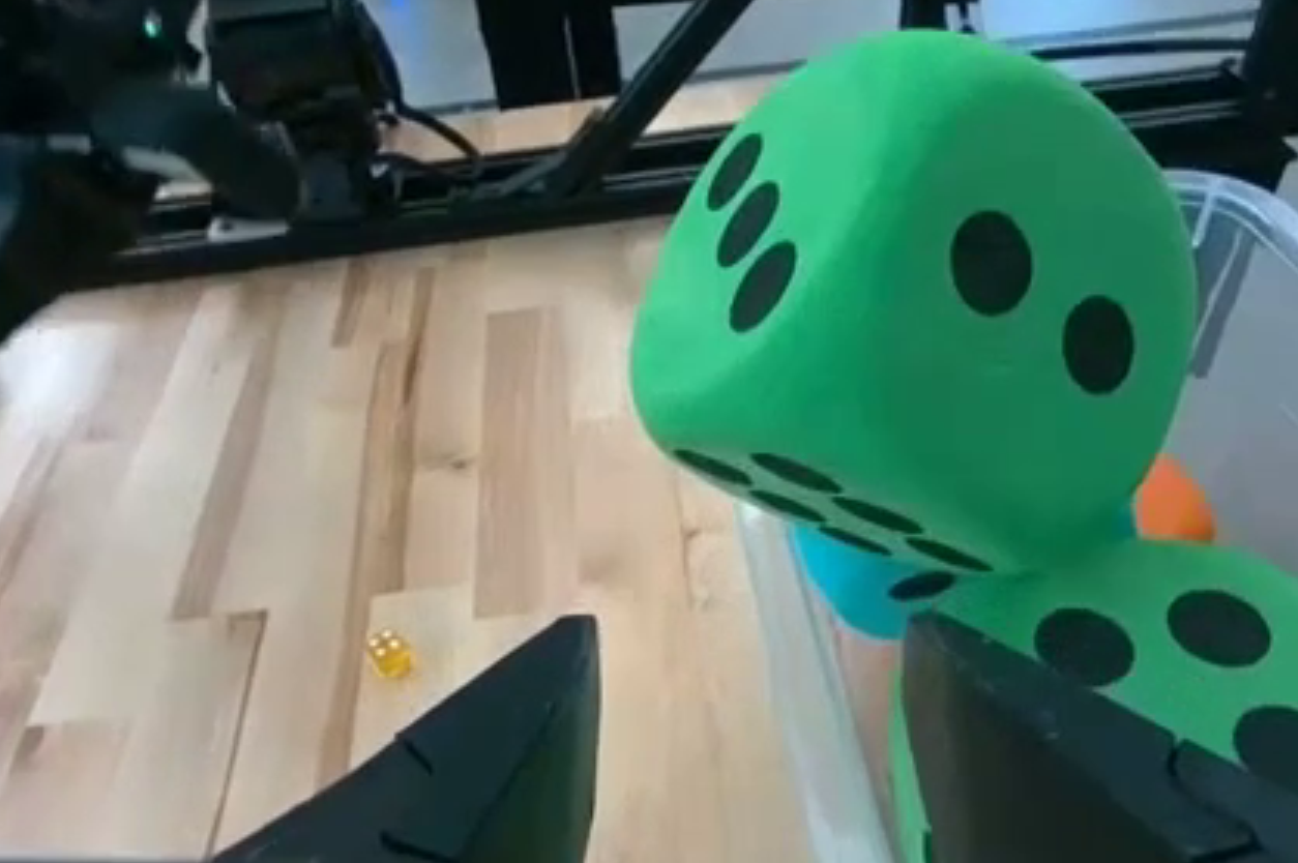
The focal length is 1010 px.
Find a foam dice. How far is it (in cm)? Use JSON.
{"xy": [911, 343], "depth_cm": 15.5}
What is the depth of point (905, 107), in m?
0.158
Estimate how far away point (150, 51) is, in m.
0.358
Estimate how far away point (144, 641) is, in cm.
41.4
